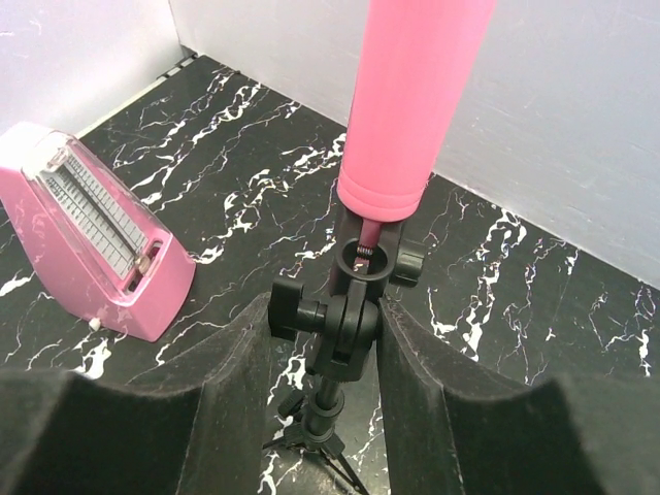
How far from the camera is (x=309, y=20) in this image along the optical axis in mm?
478

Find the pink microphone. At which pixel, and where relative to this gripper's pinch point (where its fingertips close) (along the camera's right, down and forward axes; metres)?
(407,104), offset (0.023, -0.061, -0.036)

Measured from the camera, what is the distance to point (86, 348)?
0.376 m

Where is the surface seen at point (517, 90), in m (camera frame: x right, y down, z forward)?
(0.189, -0.164, 0.407)

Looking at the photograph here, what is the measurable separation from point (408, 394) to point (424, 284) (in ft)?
1.225

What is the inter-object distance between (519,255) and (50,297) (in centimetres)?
50.8

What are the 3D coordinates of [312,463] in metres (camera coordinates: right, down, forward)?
(-0.015, 0.181, 0.343)

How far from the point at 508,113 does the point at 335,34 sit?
21.8 cm

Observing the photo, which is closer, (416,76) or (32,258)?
(416,76)

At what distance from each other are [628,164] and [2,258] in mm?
644

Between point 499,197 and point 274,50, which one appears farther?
point 274,50

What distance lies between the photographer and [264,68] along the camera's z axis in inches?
22.52

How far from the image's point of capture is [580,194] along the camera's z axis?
1.462 feet

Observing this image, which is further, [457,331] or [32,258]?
[457,331]

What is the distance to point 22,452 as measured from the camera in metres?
0.030

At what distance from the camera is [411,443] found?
77 millimetres

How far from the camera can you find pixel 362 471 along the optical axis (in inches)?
13.50

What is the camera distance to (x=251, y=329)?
0.106m
